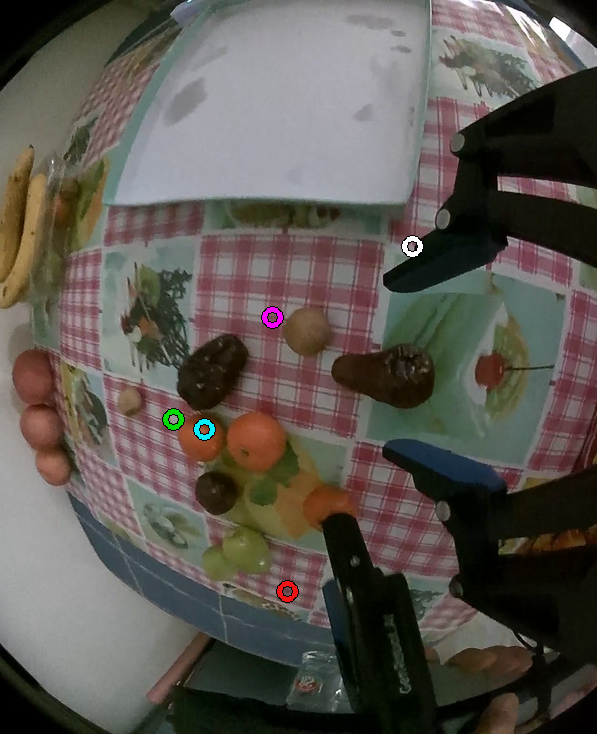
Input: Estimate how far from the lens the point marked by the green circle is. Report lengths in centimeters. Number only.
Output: 21.8
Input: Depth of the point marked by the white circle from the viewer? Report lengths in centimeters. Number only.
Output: 14.5
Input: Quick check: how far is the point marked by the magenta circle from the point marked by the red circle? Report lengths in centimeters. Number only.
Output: 28.7
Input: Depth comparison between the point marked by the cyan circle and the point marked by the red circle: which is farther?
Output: point marked by the red circle
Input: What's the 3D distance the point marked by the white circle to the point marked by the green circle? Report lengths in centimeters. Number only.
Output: 22.3
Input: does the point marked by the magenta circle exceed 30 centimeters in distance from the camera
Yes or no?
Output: no
